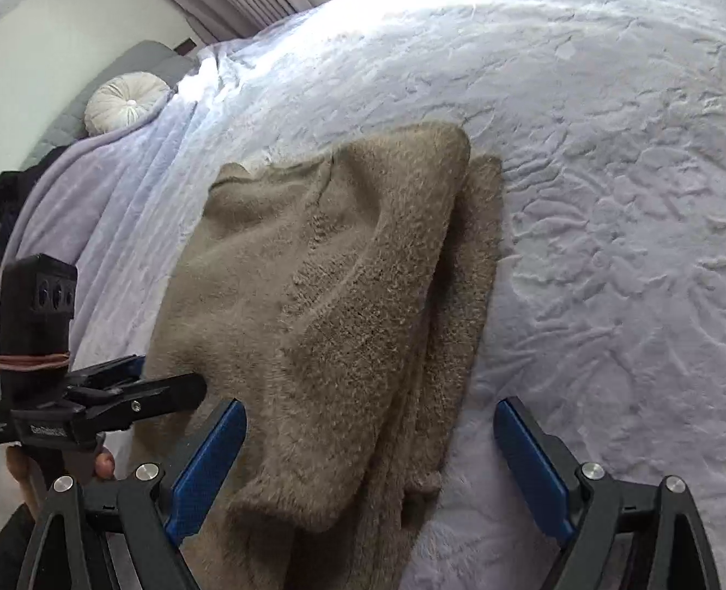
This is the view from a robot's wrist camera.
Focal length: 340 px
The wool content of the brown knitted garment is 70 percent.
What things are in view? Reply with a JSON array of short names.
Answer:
["folded brown knitted garment", "pale bedspread", "round cushion", "black gripper with blue pads", "second black gripping device", "hand"]
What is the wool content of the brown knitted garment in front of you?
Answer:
The brown knitted garment's wool content is 70 percent.
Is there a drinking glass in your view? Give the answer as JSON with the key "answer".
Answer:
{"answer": "no"}
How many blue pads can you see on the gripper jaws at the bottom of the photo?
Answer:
Two blue pads.
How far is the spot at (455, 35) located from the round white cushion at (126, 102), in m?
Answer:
1.256m
